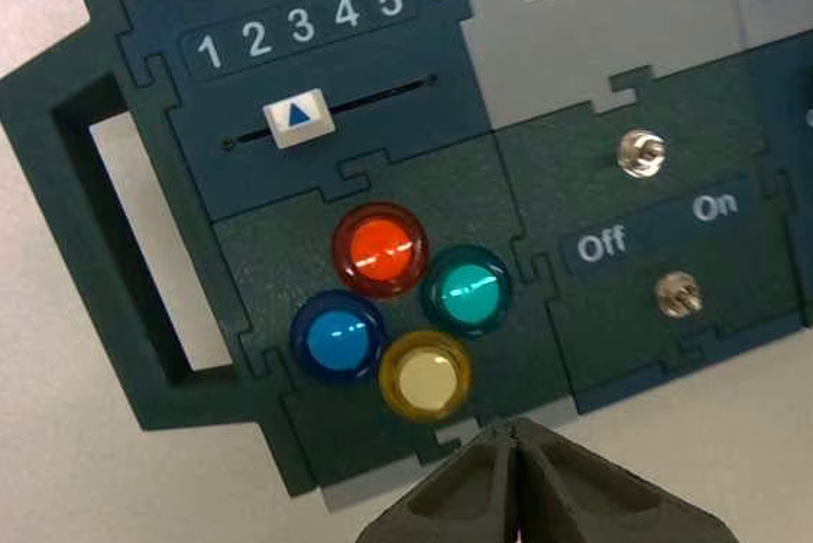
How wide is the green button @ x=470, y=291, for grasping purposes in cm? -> 2.1 centimetres
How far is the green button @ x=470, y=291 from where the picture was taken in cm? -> 21.4 centimetres
